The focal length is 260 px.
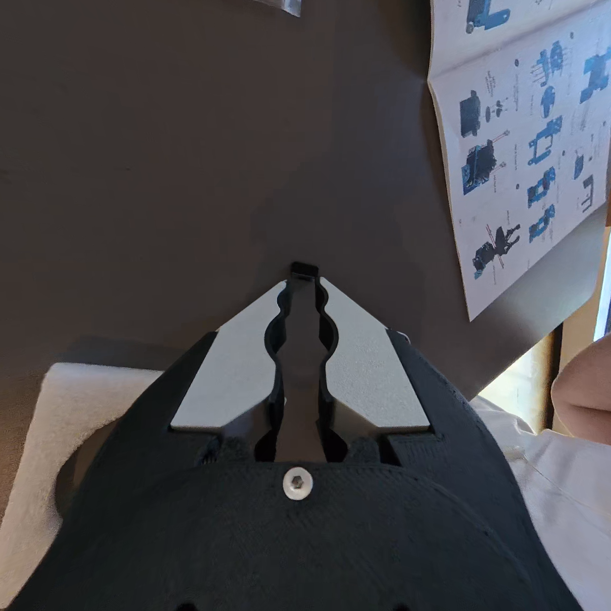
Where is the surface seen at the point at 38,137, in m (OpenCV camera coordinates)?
(-0.104, -0.065, 0.100)

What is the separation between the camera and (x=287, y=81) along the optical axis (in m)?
0.135

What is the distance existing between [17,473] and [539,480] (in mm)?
361

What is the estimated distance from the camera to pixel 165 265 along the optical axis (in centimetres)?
12.9

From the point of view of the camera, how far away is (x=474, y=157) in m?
0.209

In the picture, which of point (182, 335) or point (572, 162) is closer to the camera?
point (182, 335)

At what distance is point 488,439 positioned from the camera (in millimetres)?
61

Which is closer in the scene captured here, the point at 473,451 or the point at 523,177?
the point at 473,451

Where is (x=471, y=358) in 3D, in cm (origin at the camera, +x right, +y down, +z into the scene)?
(18.2, 5.8, 28.1)

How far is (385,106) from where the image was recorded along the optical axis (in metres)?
0.164

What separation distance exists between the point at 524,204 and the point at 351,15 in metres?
0.235

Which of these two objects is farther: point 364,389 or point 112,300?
point 112,300

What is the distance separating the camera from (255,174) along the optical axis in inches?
5.46

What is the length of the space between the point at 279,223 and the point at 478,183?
18.5 centimetres

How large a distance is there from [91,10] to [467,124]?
9.00 inches

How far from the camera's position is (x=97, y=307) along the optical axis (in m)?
0.121

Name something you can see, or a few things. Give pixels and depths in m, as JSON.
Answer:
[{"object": "dark grey table", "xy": [165, 165], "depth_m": 0.120}, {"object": "open instruction booklet", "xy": [516, 158], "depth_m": 0.234}]

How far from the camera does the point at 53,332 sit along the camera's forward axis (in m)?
0.115
